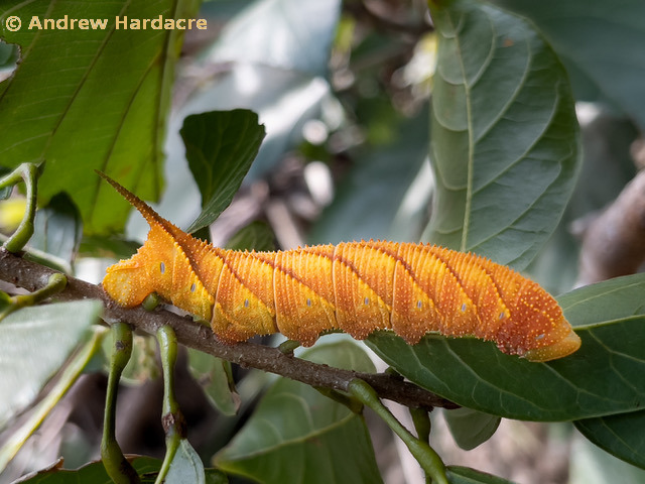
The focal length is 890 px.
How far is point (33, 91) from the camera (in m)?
0.14
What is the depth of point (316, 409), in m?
0.15
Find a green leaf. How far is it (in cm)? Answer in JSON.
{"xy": [220, 156], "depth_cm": 14.4}
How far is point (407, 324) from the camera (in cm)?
13.3
